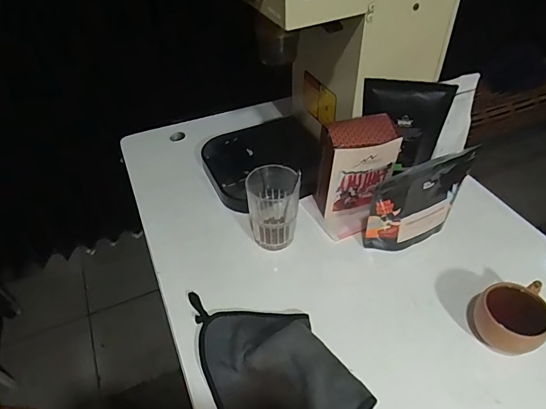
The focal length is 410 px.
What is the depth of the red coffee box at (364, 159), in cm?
67.0
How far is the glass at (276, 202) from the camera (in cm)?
63.6
